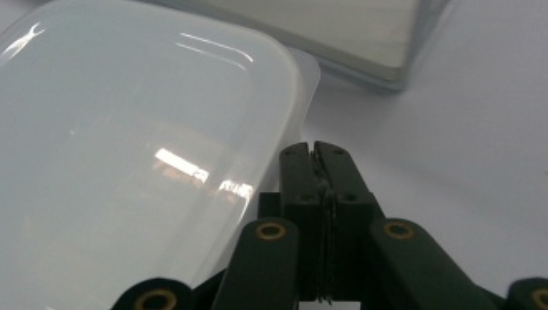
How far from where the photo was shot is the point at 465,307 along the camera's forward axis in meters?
0.050

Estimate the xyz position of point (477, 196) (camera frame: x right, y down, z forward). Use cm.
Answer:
(8.5, 1.7, 14.8)

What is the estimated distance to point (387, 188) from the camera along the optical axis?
0.513ft

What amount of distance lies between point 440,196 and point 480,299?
10.7 cm

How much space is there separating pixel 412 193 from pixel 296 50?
0.095m

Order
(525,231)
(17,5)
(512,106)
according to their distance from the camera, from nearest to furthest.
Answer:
(525,231), (512,106), (17,5)

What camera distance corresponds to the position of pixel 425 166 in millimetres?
158

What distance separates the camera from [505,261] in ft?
0.444

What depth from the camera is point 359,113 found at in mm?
176

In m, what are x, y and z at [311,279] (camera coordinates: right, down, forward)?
(0.008, 0.027, 0.079)

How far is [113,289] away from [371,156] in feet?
0.399

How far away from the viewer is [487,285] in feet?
0.435

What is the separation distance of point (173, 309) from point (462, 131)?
153 millimetres

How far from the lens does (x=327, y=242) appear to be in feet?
0.262

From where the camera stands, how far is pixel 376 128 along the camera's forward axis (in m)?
0.171

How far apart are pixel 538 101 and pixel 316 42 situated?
10.8 centimetres

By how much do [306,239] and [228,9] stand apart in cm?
16.5

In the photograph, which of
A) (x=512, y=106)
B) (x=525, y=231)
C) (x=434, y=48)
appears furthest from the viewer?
(x=434, y=48)

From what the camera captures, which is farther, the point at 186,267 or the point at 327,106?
the point at 327,106

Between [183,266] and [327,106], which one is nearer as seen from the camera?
[183,266]

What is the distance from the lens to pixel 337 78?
0.188 meters

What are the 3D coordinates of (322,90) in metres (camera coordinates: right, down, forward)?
(0.025, -0.033, 0.186)

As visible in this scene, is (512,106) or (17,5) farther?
(17,5)
